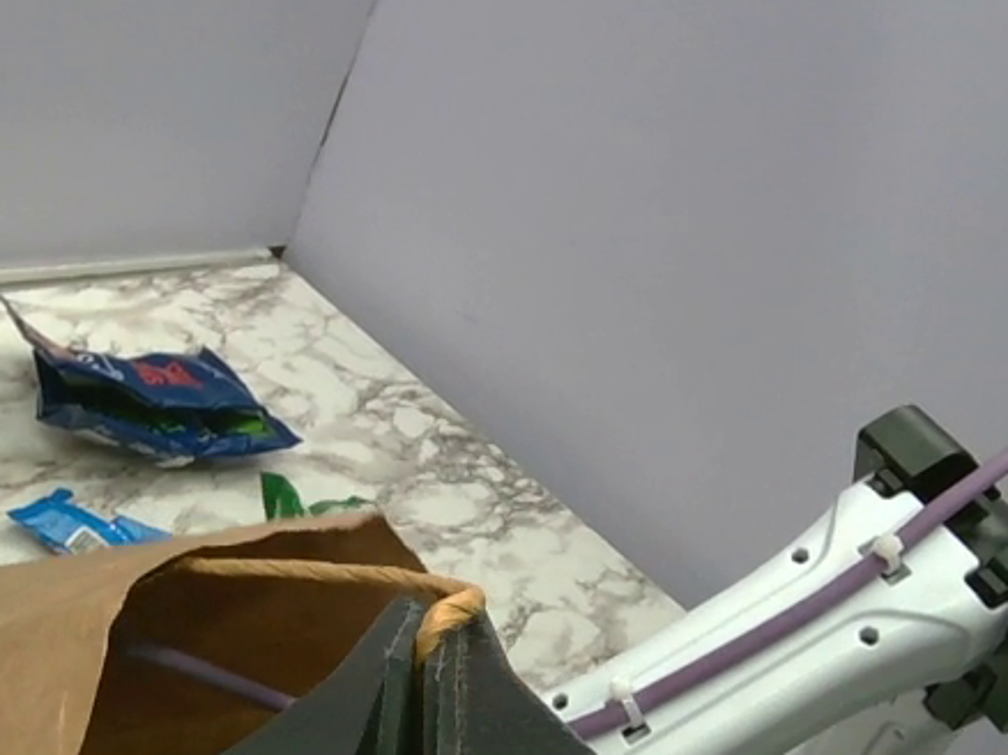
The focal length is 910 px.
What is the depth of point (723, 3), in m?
0.745
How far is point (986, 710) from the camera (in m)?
0.330
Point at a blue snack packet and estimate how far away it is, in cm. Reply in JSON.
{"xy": [169, 408], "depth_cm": 66.5}
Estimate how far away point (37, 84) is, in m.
0.706
